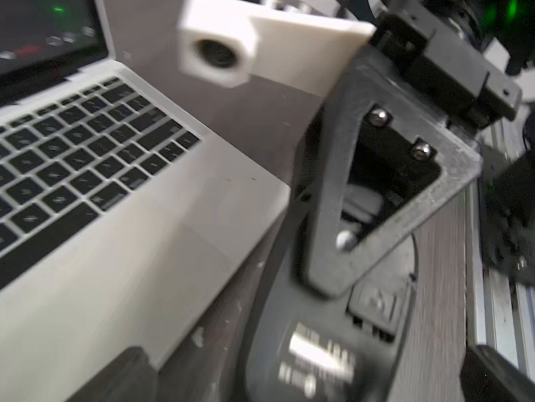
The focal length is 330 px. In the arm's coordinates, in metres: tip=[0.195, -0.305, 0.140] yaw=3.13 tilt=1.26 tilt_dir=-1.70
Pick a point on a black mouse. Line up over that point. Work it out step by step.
Black mouse: pixel (323, 356)
Spot straight below the gripper: (297, 370)
Error right in the image: about 0.008 m
Error up in the image: about 0.004 m
Image right, in the arm's axes = (cos(yaw), sin(yaw)) = (cos(3.13), sin(3.13)) = (-1.000, 0.012)
Image up, in the arm's axes = (-sin(yaw), cos(yaw)) = (-0.012, -1.000)
Move = error right * image right + error up * image up = 0.008 * (-1.000, 0.012) + 0.004 * (-0.012, -1.000) = (-0.008, -0.004) m
New position = tip + move = (0.195, -0.305) + (-0.008, -0.004) = (0.187, -0.309) m
Distance to move = sqrt((-0.008)^2 + (-0.004)^2) = 0.009 m
Lined up to begin with (within 0.02 m)? 0.009 < 0.02, so yes
